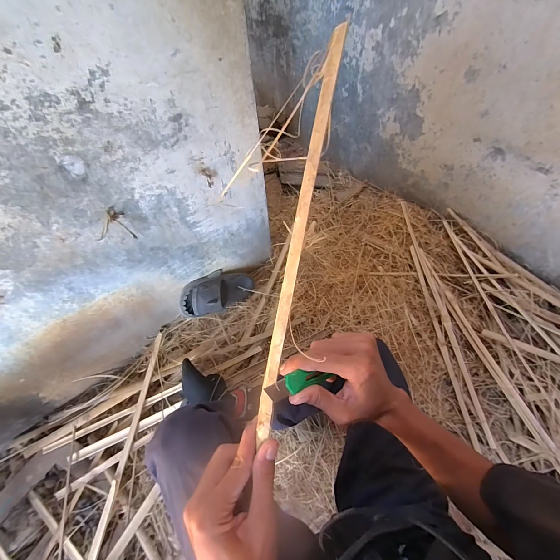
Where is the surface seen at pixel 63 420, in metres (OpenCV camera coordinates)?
(-0.696, 0.451, 0.918)

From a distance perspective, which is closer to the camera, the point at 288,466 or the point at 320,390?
the point at 320,390

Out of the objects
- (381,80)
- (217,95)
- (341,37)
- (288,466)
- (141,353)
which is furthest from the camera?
(381,80)

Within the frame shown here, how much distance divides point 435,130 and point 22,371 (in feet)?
5.075

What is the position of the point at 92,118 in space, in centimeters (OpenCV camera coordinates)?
(-34.3, -29.6, 52.2)

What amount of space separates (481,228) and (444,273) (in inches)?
10.67

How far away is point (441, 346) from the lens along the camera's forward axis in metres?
0.940

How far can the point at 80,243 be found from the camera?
2.139 feet

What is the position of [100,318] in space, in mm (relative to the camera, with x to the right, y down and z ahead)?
(-519, 111, 827)

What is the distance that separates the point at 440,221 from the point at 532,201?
0.955 ft

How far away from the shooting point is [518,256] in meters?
1.067

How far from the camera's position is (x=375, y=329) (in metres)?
0.950

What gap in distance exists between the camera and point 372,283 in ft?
3.494

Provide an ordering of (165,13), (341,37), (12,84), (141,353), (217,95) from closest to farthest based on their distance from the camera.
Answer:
(341,37) < (12,84) < (165,13) < (217,95) < (141,353)

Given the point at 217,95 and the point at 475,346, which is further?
the point at 475,346

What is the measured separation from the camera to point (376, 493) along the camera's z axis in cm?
54.3

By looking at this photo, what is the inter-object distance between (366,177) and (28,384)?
1.571 metres

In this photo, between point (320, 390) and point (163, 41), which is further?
point (163, 41)

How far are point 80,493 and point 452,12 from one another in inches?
69.50

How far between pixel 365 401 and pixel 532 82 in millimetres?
1048

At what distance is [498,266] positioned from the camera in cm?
105.0

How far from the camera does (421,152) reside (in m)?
1.164

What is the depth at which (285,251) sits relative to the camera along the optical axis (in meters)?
1.182
